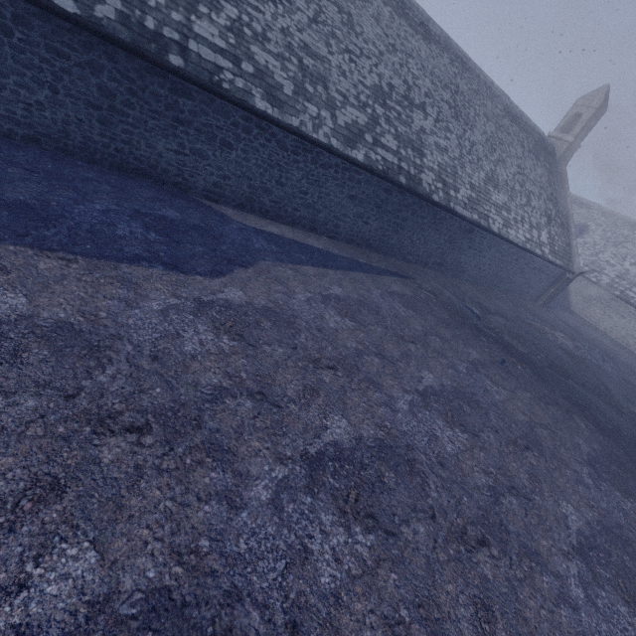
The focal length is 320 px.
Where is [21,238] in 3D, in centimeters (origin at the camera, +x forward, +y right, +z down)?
(497, -463, -123)

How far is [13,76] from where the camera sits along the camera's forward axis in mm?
6680

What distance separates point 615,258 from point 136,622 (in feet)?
129

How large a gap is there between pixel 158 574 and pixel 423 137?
599 inches

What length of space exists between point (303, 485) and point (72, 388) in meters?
2.86

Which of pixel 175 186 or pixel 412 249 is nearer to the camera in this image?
pixel 175 186

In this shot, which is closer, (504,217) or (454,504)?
(454,504)

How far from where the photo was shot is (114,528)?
9.02 feet

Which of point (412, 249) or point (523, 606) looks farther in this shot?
point (412, 249)

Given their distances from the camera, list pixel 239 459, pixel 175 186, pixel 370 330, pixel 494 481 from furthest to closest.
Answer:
pixel 175 186 > pixel 370 330 > pixel 494 481 > pixel 239 459

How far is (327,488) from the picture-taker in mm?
3953

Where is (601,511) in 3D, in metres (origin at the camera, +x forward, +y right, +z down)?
(6.20, 5.53, 3.77)

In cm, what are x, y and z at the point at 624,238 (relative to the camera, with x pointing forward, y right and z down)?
(2997, 2889, -745)

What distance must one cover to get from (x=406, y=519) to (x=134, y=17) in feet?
36.1

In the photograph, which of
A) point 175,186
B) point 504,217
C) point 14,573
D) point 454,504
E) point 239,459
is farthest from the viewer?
point 504,217

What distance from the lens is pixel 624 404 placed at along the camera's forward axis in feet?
41.4

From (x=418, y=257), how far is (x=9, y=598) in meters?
15.4

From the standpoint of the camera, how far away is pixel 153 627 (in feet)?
7.88

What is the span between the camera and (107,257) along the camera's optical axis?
5.54 metres

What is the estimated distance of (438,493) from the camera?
4.70m

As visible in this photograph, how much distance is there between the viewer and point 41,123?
730cm

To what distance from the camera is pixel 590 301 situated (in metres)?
28.0

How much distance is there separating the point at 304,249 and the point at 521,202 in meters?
14.9
